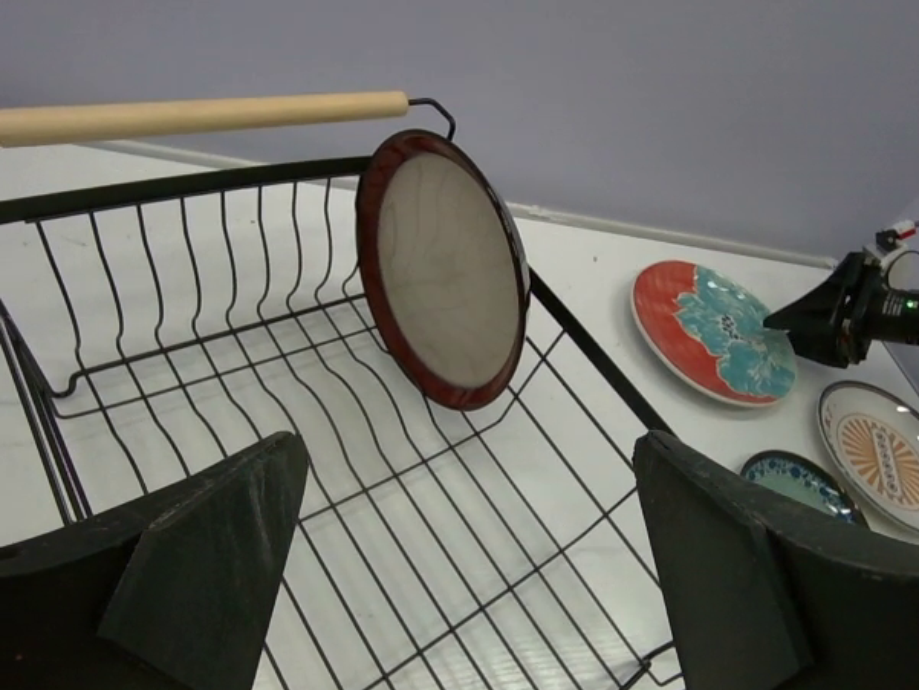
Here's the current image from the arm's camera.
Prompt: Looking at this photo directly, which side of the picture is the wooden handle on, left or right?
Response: left

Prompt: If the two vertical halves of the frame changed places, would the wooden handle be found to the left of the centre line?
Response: no

